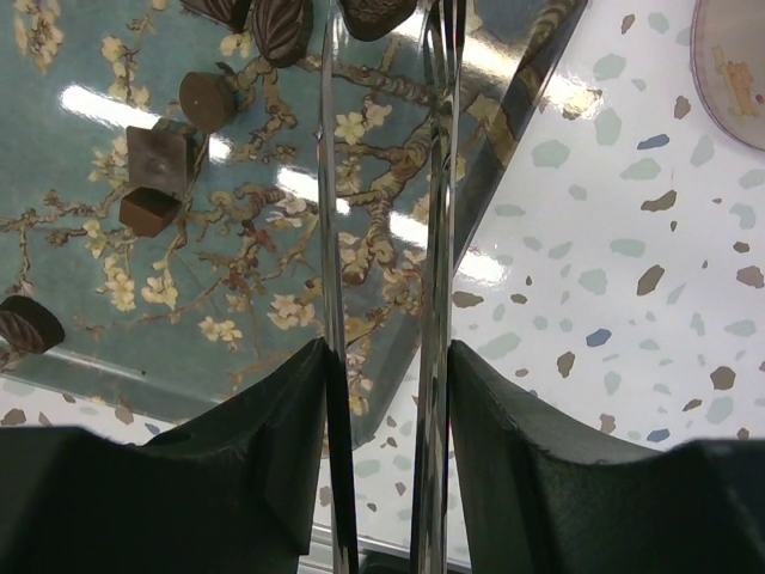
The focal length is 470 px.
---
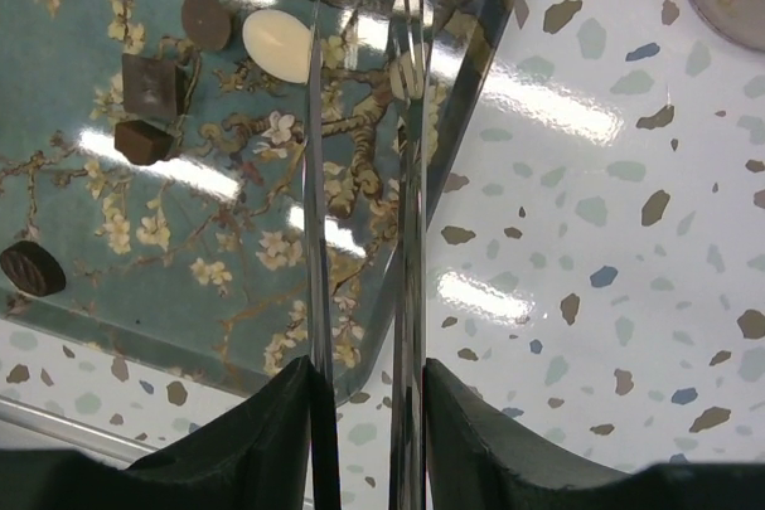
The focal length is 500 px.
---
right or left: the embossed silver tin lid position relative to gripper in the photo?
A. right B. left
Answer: A
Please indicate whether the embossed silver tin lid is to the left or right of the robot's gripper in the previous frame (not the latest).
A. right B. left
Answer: A
